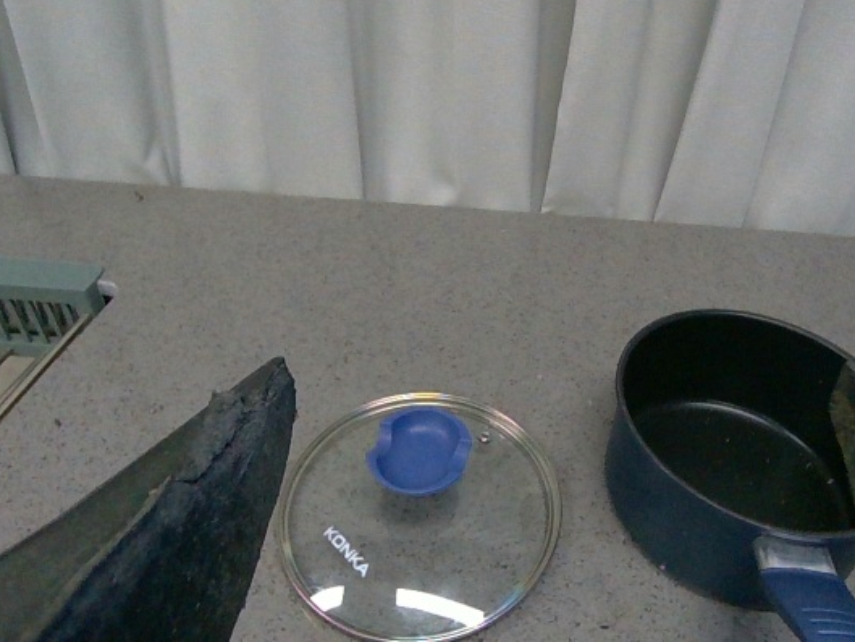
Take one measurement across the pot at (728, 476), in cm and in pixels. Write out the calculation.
True size ≈ 17.7 cm
Edges: (715, 310), (746, 606)
Size in pixels = √((746 - 715)² + (606 - 310)²) = 298 px
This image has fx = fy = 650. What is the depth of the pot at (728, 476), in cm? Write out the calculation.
Distance from the camera = focal length · true size / size in pixels = 650 · 17.7 / 298 = 38.6 cm
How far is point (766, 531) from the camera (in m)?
0.305
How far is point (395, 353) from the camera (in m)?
0.515
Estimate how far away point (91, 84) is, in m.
0.658
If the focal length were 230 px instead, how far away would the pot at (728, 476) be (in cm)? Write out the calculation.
Distance from the camera = focal length · true size / size in pixels = 230 · 17.7 / 298 = 13.7 cm
